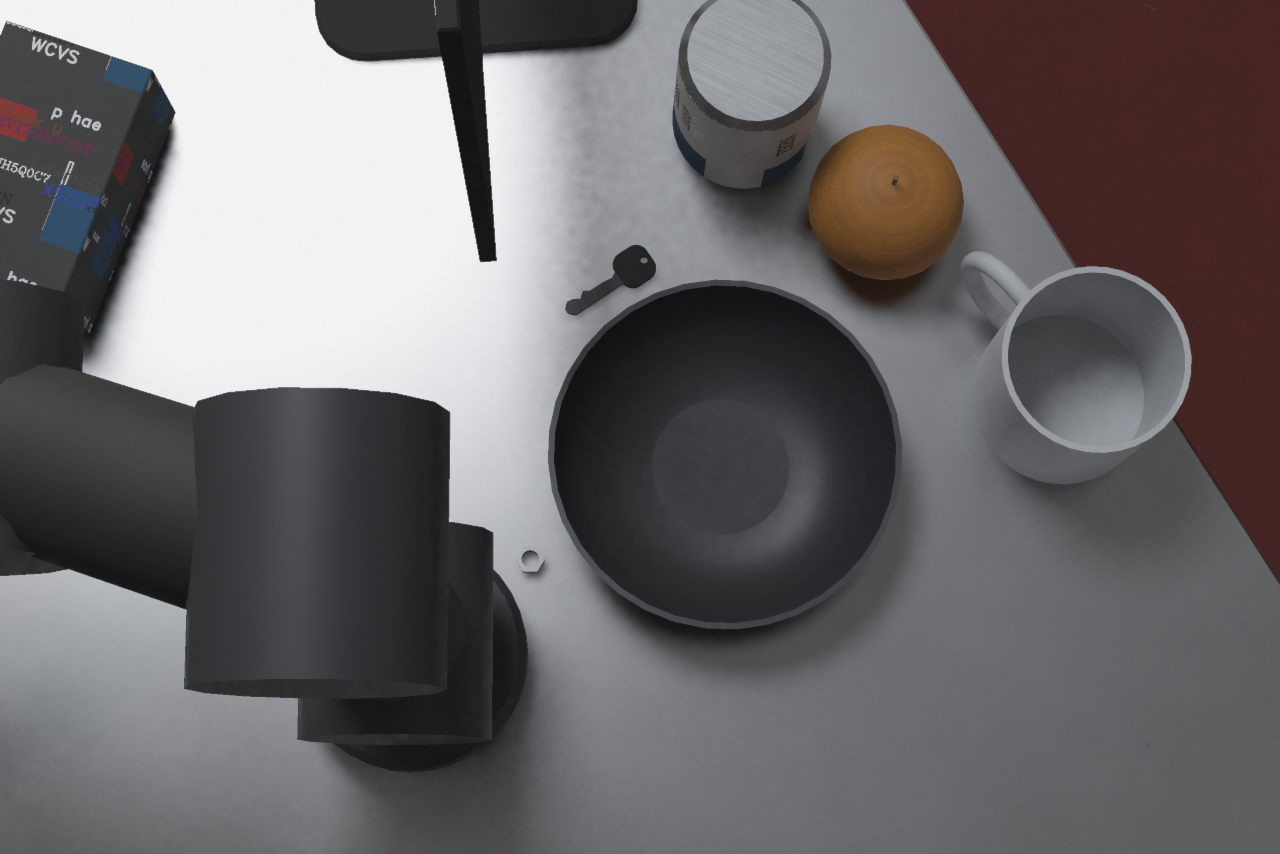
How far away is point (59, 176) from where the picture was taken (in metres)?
1.239

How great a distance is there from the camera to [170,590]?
0.857 metres

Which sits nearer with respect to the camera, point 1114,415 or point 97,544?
point 97,544

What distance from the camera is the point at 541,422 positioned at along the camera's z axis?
1.294 meters

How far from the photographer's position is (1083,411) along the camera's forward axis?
4.253 ft

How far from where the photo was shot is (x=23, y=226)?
1.234m

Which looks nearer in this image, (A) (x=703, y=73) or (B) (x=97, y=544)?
(B) (x=97, y=544)

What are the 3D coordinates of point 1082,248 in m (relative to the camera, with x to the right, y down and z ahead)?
(0.371, -0.150, 2.118)

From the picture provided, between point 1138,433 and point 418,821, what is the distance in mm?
413

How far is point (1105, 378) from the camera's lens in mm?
1300

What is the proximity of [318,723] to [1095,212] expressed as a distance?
1.171 metres

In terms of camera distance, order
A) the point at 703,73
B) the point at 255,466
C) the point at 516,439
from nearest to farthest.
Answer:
the point at 255,466 → the point at 703,73 → the point at 516,439

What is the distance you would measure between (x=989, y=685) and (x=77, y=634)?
1.511 feet

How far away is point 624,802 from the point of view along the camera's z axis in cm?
126.1

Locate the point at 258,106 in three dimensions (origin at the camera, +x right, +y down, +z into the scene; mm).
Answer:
(-200, -168, 1322)

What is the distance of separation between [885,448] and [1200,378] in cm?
90.8

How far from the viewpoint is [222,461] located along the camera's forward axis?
32.80 inches

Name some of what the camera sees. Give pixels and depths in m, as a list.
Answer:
- nut (525, 551): 1.275 m
- mug (1075, 368): 1.300 m
